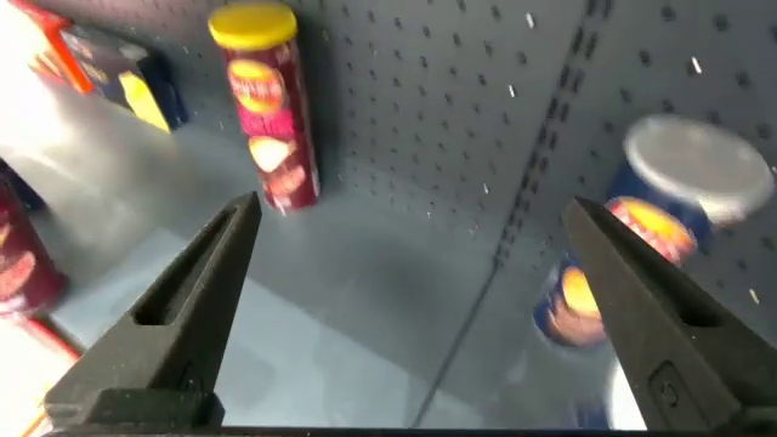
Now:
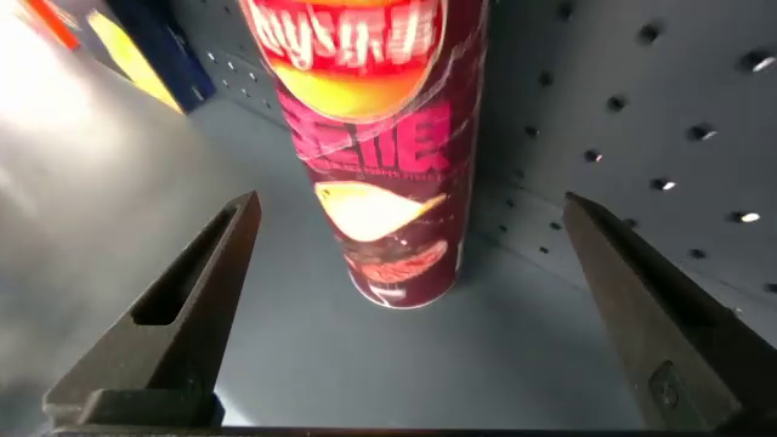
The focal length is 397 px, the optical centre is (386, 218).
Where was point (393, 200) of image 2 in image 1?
[277, 143]
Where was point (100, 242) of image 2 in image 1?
[123, 195]
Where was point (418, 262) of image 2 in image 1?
[292, 180]
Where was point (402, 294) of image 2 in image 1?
[289, 202]
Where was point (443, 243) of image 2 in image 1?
[301, 168]
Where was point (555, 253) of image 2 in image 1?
[360, 184]
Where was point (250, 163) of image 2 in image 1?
[212, 156]
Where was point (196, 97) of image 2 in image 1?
[178, 123]
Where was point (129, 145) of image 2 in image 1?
[134, 148]
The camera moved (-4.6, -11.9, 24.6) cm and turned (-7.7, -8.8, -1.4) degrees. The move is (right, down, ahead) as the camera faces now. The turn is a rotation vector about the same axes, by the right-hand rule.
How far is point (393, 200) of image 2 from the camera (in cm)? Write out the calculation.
Same point in image 1: (277, 143)
Lens distortion: small
With the camera's turn undone = (277, 143) rotated by (7.7, 8.8, 1.4) degrees = (340, 87)
Disparity in y = 87 − 200 = -113 px
Pixels from centre = 87 − 218 = -131 px
Depth = (focal length × move down − pixels from centre × move ahead) ÷ disparity = (397 × (-11.9) − (-131) × 24.6) ÷ (-113) = (-4724.3 − (-3222.6)) ÷ (-113) = -1501.7 ÷ (-113) = 13.3 cm
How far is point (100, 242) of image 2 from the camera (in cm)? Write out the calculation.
Same point in image 1: (123, 195)
Lens distortion: small
With the camera's turn undone = (123, 195) rotated by (7.7, 8.8, 1.4) degrees = (201, 139)
Disparity in y = 139 − 242 = -103 px
Pixels from centre = 139 − 218 = -79 px
Depth = (focal length × move down − pixels from centre × move ahead) ÷ disparity = (397 × (-11.9) − (-79) × 24.6) ÷ (-103) = (-4724.3 − (-1943.4)) ÷ (-103) = -2780.9 ÷ (-103) = 27.0 cm
